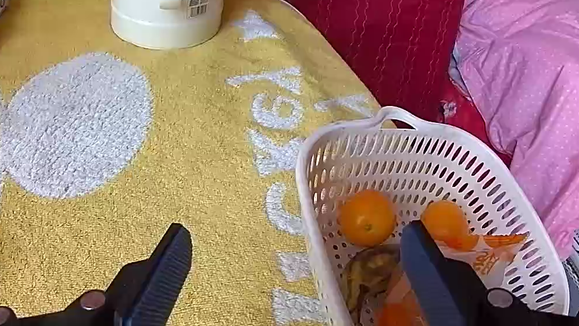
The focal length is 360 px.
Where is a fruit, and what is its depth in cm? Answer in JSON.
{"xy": [365, 218], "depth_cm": 21.0}
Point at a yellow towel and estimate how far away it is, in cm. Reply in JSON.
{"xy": [49, 162], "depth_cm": 21.1}
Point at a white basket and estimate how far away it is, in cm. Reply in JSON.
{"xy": [436, 160], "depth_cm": 25.0}
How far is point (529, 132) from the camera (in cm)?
86.0
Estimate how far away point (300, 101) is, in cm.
32.3
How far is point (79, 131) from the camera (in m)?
0.235
